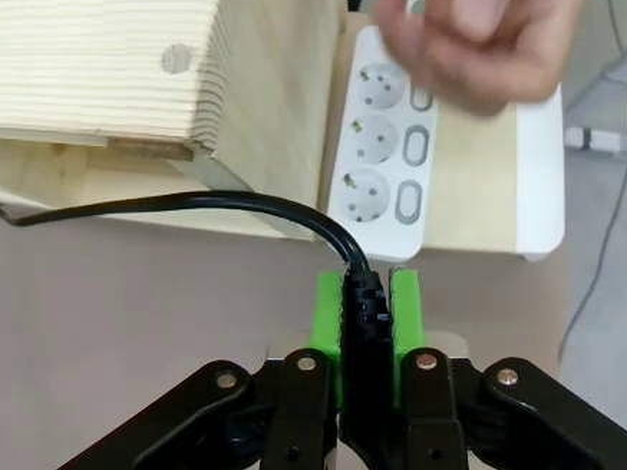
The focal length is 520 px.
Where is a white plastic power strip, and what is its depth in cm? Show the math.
Position in the image: (382, 168)
Endpoints: (340, 137), (432, 152)
Apparent span = sqrt((432 - 340)**2 + (152 - 137)**2) = 93 px
Real span ~ 6.9 cm
Distance from the camera = focal length * real span / apparent span = 520 * 6.9 / 93 = 38.6 cm
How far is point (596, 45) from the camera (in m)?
1.463
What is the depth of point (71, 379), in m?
0.418
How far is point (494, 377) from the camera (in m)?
0.098
